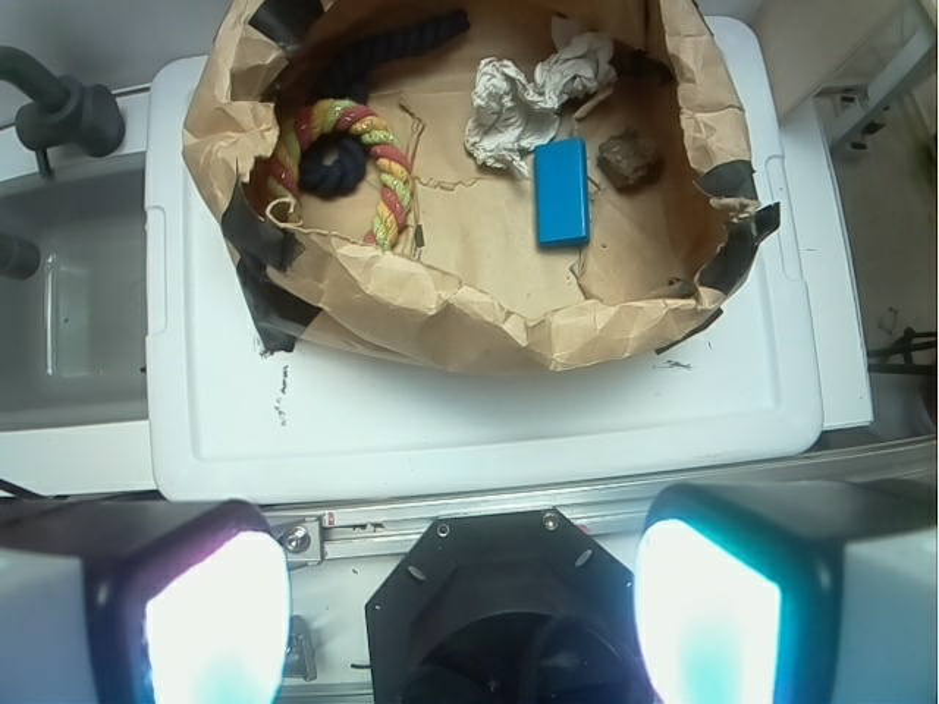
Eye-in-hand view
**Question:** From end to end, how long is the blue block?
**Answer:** I'd put the blue block at 64 mm.

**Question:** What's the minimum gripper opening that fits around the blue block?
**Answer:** About 31 mm, judging by the image.

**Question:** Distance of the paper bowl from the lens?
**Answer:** That's 189 mm.

